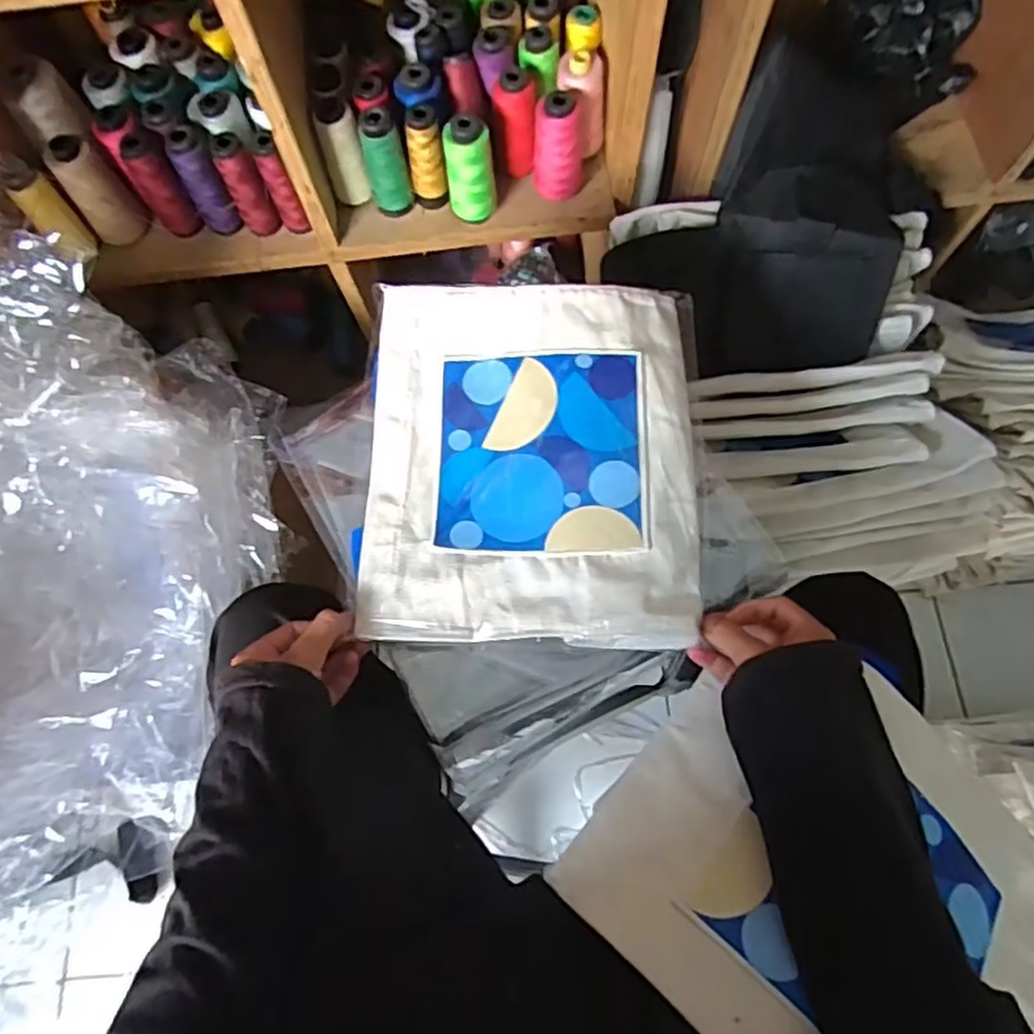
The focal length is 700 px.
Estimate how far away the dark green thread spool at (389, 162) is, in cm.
75.9
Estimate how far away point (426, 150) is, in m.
0.74
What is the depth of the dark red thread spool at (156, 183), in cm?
75.5
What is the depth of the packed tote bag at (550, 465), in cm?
52.4
